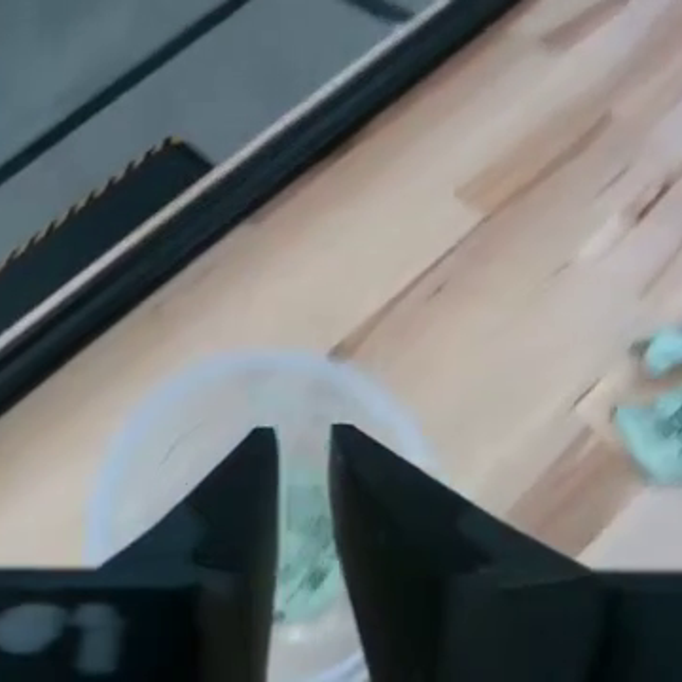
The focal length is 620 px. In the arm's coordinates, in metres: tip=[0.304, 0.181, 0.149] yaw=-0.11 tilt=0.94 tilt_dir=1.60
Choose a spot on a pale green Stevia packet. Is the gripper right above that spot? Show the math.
Pale green Stevia packet: pixel (298, 540)
Spot straight below the gripper: (355, 609)
Error right in the image ≈ -0.021 m
Error up in the image ≈ 0.027 m
Image right, in the arm's axes = (cos(yaw), sin(yaw)) = (cos(-0.11), sin(-0.11)) = (0.994, -0.110)
Image up, in the arm's axes = (-sin(yaw), cos(yaw)) = (0.110, 0.994)
Move = error right × image right + error up × image up = -0.021 × (0.994, -0.110) + 0.027 × (0.110, 0.994) = (-0.018, 0.029) m
New position = tip + move = (0.304, 0.181) + (-0.018, 0.029) = (0.286, 0.210) m
Distance to move = √((-0.018)² + 0.029²) = 0.034 m
Lined up (within 0.02 m)? 0.034 ≥ 0.02, so no
